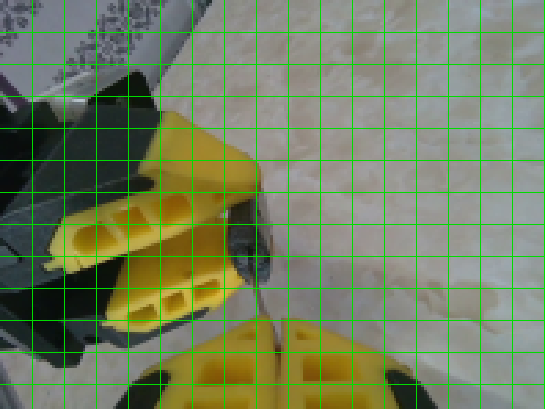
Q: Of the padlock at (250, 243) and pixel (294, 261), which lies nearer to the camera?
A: The padlock at (250, 243)
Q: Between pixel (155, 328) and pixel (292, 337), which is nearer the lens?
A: Pixel (292, 337)
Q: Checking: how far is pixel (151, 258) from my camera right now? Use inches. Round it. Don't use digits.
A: Five inches
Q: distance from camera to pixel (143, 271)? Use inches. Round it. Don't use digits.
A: Five inches
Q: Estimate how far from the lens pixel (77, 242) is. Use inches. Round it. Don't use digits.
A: Four inches
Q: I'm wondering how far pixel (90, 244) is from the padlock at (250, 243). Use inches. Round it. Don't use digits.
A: Two inches
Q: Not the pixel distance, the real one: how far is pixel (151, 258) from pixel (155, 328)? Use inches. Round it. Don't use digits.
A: One inch
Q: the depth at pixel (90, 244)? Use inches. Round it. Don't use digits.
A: Four inches
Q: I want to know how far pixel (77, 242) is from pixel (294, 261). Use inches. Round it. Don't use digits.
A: Eight inches
